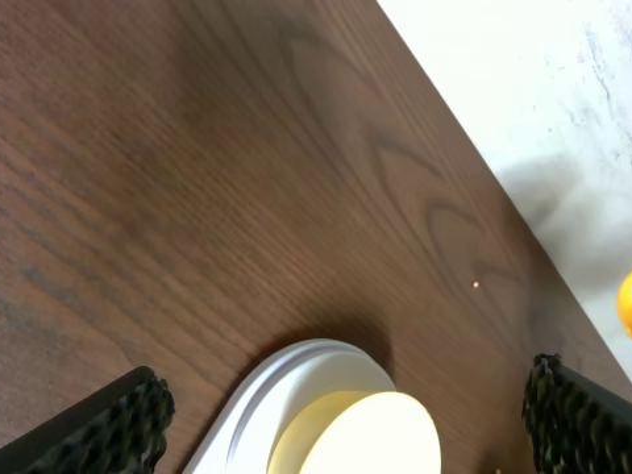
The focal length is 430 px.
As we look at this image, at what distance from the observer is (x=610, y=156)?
0.377 m

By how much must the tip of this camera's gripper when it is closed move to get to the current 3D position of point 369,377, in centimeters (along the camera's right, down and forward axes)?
(3.3, 6.7, 21.1)

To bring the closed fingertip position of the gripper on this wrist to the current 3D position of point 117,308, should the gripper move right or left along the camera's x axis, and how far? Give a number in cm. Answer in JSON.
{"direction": "left", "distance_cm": 11.6}

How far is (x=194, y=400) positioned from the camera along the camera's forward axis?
0.886 feet

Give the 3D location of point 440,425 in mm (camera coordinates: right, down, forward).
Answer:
(123, 187, 414)

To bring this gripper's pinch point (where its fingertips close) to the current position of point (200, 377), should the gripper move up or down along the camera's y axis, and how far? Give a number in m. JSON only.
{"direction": "down", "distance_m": 0.054}

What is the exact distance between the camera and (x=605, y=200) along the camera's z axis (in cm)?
42.2

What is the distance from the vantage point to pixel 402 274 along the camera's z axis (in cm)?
38.3

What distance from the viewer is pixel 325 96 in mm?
334

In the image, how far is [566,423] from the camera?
76 millimetres

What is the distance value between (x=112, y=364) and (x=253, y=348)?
0.284 feet

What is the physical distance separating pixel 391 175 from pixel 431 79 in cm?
11.4

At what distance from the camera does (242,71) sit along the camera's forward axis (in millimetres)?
292

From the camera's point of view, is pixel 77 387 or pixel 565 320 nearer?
pixel 77 387

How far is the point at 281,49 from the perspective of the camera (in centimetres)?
31.0

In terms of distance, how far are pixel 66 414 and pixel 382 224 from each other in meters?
0.316

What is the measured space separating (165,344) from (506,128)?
1.185 feet

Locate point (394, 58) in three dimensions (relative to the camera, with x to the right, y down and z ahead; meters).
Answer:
(0.071, -0.161, 0.380)

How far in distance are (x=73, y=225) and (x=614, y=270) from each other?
56.9 centimetres

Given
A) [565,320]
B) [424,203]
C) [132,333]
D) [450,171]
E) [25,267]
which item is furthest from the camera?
[565,320]

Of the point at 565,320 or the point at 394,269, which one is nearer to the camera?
the point at 394,269

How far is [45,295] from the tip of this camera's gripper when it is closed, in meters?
0.194

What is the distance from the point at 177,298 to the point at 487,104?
0.328 meters

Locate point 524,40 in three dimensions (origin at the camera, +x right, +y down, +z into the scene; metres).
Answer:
(0.167, -0.158, 0.330)

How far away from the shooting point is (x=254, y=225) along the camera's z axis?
0.971 ft

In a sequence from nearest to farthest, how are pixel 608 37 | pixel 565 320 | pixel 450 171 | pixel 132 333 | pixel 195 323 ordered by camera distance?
1. pixel 132 333
2. pixel 195 323
3. pixel 608 37
4. pixel 450 171
5. pixel 565 320

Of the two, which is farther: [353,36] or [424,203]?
[424,203]
